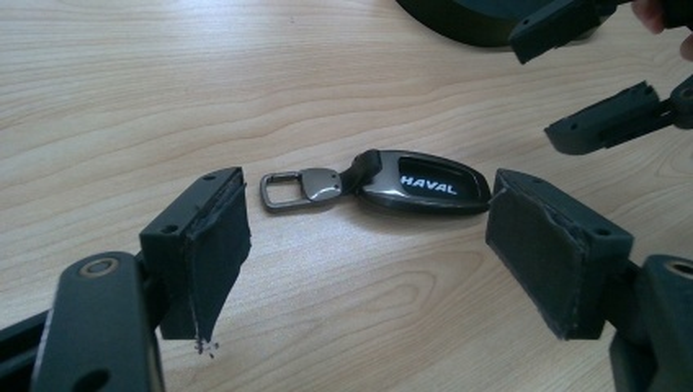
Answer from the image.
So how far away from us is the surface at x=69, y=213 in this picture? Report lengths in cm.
15.3
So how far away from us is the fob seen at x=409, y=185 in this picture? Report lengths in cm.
20.2
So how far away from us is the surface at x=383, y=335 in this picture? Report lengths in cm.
16.6
